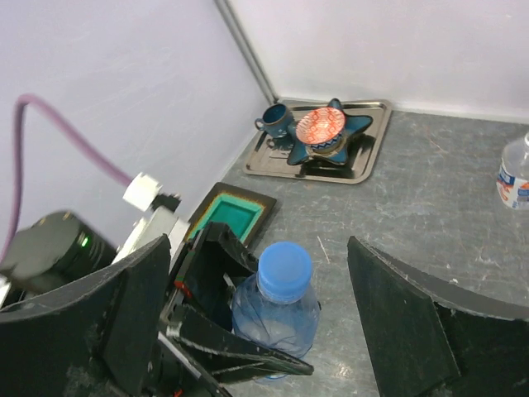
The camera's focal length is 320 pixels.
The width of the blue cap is 3.1 cm.
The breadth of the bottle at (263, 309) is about 6.3 cm.
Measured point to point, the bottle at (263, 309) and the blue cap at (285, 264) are 5.9 cm apart.
